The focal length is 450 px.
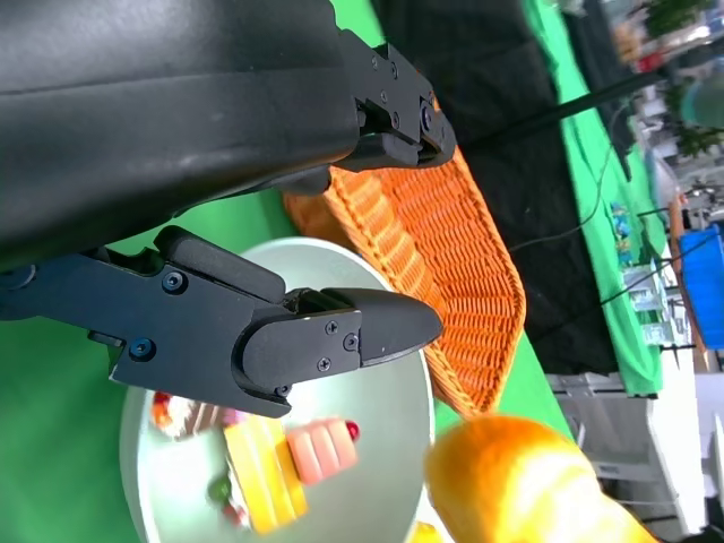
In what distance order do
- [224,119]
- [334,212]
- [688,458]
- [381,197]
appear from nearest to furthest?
[224,119]
[334,212]
[381,197]
[688,458]

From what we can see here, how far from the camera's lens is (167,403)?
0.227 metres

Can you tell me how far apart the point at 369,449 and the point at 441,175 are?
0.876 feet

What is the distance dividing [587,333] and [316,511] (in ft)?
2.715

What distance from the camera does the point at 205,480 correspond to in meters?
0.270

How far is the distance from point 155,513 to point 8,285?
0.722 ft

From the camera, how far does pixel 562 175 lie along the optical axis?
812mm

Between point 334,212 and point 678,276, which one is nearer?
point 334,212

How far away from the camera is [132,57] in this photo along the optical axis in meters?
0.064

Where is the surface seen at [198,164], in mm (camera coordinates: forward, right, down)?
(71, -28, -18)

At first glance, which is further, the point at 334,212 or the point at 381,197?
the point at 381,197

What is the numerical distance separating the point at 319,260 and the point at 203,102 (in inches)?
8.43

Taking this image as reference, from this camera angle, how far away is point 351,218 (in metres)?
0.306

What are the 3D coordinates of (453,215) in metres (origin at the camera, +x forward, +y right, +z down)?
(0.463, 0.086, -0.060)

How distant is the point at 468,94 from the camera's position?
2.654 feet

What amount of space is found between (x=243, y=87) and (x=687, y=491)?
1.510 metres

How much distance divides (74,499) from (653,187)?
1.553 m

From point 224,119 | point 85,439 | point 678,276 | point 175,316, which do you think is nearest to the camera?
point 224,119

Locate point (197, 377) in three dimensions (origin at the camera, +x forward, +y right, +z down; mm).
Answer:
(99, -39, 23)

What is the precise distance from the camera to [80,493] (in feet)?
0.765

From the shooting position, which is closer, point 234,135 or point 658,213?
point 234,135

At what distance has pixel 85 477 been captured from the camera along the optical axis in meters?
0.236

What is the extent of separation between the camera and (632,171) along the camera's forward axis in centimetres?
113.9
